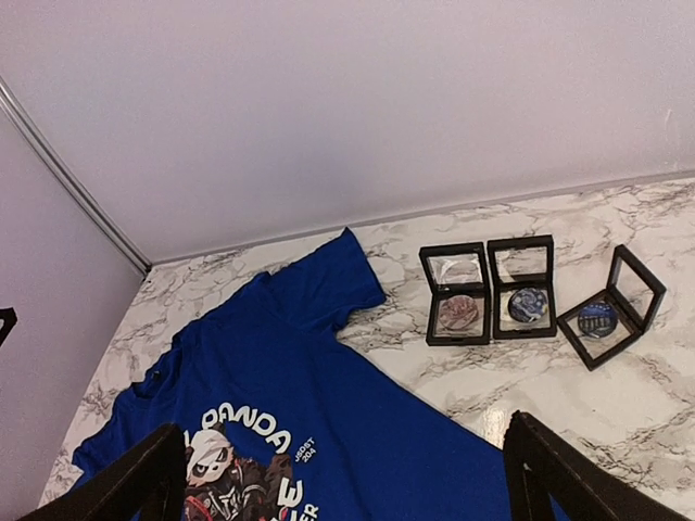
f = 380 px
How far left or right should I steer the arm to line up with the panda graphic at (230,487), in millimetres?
Left 124 mm
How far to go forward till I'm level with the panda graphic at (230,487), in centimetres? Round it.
15 cm
